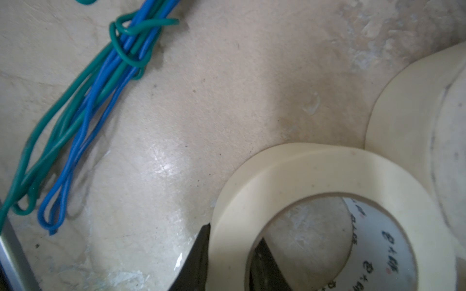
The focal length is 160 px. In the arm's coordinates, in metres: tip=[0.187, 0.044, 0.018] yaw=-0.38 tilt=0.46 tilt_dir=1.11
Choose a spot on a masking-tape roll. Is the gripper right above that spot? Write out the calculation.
Masking-tape roll: at (402, 257)
Going straight down, the gripper lands at: (231, 235)
Offset right in the picture: about 0.080 m
Offset up in the picture: about -0.001 m
Picture right, in the arm's axes = (cos(yaw), sin(yaw)) = (cos(-0.38), sin(-0.38)) = (0.929, -0.371)
Picture up, in the arm's axes = (-sin(yaw), cos(yaw)) = (0.371, 0.929)
Move = offset right * picture right + offset up * picture up = 0.080 * (0.929, -0.371) + (-0.001) * (0.371, 0.929) = (0.074, -0.031) m
New position = tip + move = (0.187, 0.044) + (0.074, -0.031) = (0.261, 0.013) m
Length of the move = sqrt(0.074^2 + (-0.031)^2) = 0.080 m
Lined up (within 0.02 m)? 0.080 >= 0.02, so no
